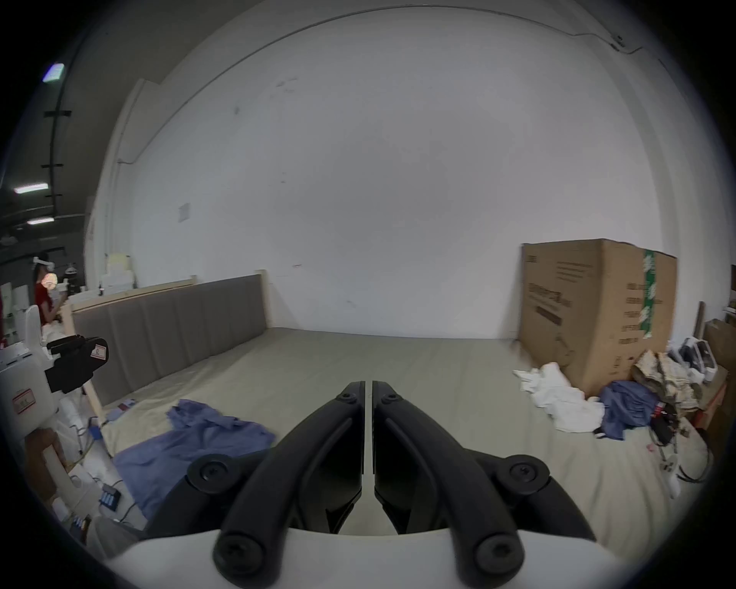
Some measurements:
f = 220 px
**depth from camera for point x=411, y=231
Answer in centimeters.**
Somewhere near 105.6 centimeters.

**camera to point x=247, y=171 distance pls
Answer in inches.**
Maybe 49.0 inches.

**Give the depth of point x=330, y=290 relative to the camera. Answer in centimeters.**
123.5 centimeters or so.

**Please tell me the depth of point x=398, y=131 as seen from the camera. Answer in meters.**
I'd estimate 0.960 meters.

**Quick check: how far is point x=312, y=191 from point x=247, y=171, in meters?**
0.621 meters

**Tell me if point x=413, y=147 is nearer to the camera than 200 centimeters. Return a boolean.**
true

